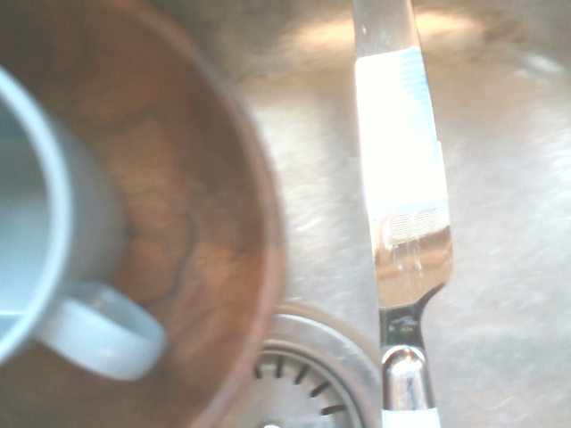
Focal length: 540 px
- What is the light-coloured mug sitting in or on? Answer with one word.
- Bowl
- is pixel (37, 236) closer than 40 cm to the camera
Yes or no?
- Yes
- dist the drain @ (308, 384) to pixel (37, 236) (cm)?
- 12.9 cm
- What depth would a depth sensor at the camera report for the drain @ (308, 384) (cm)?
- 24.1 cm
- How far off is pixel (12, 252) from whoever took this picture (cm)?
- 21.2 cm
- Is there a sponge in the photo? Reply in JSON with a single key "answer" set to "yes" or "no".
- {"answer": "no"}
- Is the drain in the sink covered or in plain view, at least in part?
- The drain is partly in plain view, with some of it hidden.
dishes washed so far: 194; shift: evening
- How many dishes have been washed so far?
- 194 dishes
